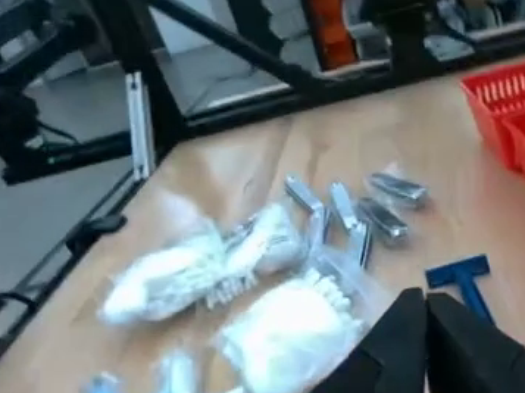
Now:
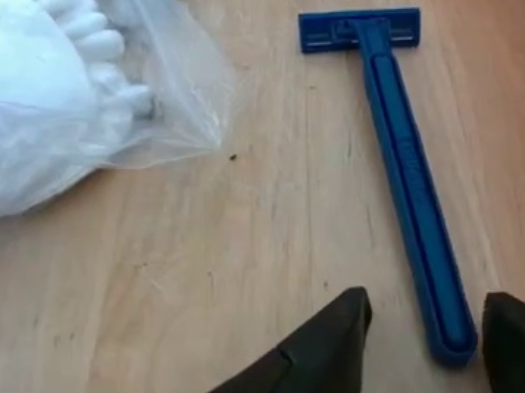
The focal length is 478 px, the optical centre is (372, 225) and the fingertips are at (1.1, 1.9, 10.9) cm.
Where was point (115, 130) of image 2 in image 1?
[351, 340]
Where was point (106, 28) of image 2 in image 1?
[343, 297]
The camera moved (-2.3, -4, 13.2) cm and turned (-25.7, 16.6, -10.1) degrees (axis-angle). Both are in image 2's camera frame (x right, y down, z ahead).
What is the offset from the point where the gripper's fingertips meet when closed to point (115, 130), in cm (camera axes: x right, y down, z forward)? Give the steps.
Same point in image 1: (351, 340)
Lens distortion: small
Corrected for the turn = (351, 340) rotated by (25.7, -16.6, 10.1) degrees = (203, 103)
Shift in x = 203 - 115 = 88 px
Pixels from centre = 203 - 372 = -169 px
Depth = (focal length · move right - pixels from centre · move ahead) / shift = (478 · (-2.3) - (-169) · 13.2) / 88 = (-1099.4 - (-2230.8)) / 88 = 1131.4 / 88 = 12.9 cm
Right of the camera = (x - centre x) · depth / focal length = (115 - 372) · 12.9 / 478 = -6.9 cm
Down from the camera = (y - centre y) · depth / focal length = (130 - 225) · 12.9 / 478 = -2.6 cm
Offset = (right, down, depth) - fingertips = (-6.9, -2.6, 12.9) - (1.1, 1.9, 10.9) = (-8.0, -4.5, 2.0) cm
Would closing now pinch that exact spot? no
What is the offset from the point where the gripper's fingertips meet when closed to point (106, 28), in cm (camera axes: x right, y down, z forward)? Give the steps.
Same point in image 1: (343, 297)
Lens distortion: small
Corrected for the turn = (343, 297) rotated by (25.7, -16.6, 10.1) degrees = (198, 54)
Shift in x = 198 - 106 = 92 px
Pixels from centre = 198 - 372 = -174 px
Depth = (focal length · move right - pixels from centre · move ahead) / shift = (478 · (-2.3) - (-174) · 13.2) / 92 = (-1099.4 - (-2296.8)) / 92 = 1197.4 / 92 = 13.0 cm
Right of the camera = (x - centre x) · depth / focal length = (106 - 372) · 13.0 / 478 = -7.2 cm
Down from the camera = (y - centre y) · depth / focal length = (28 - 225) · 13.0 / 478 = -5.4 cm
Offset = (right, down, depth) - fingertips = (-7.2, -5.4, 13.0) - (1.1, 1.9, 10.9) = (-8.3, -7.3, 2.1) cm
Would closing now pinch that exact spot? no
